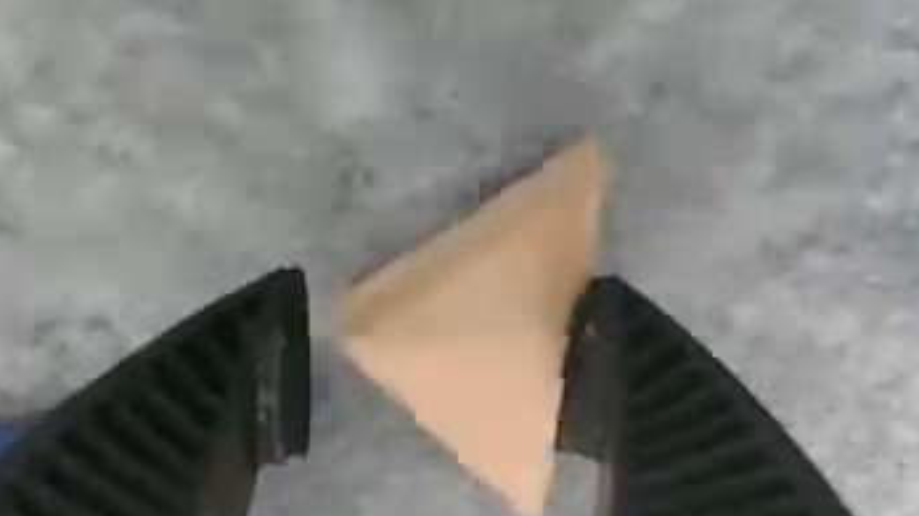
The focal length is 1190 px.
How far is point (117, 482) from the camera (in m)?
0.097
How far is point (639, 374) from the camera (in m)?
0.110
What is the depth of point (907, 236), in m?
0.129
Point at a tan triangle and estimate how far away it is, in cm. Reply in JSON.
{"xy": [459, 329], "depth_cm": 11.9}
